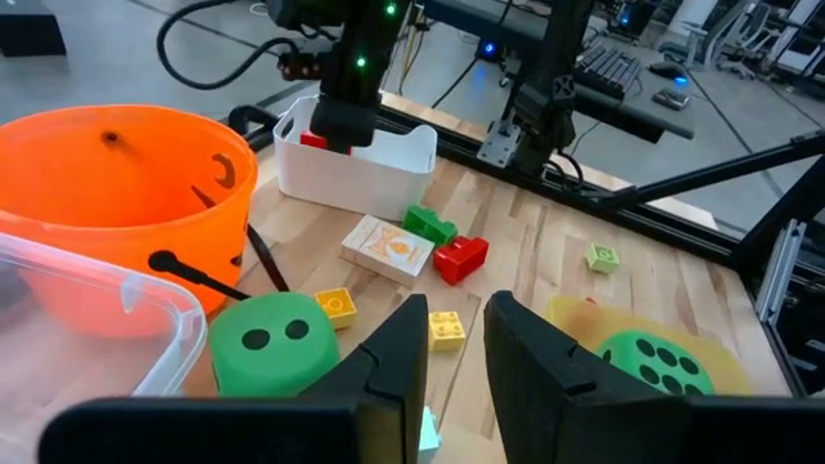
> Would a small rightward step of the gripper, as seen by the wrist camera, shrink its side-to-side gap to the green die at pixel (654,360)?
Yes
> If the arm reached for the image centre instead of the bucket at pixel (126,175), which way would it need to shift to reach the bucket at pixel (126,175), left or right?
Left
